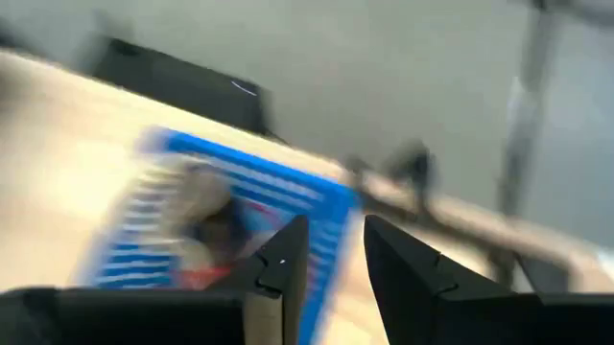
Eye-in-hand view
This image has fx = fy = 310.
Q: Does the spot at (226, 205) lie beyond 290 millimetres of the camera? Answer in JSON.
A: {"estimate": false}
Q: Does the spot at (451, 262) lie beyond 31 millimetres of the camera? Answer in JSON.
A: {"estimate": true}
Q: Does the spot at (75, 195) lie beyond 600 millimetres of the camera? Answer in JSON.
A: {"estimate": false}
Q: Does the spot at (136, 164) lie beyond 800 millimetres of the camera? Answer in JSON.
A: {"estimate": false}
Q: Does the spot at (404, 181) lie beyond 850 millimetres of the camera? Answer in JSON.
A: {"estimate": false}
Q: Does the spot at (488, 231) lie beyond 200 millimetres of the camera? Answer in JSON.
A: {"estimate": true}
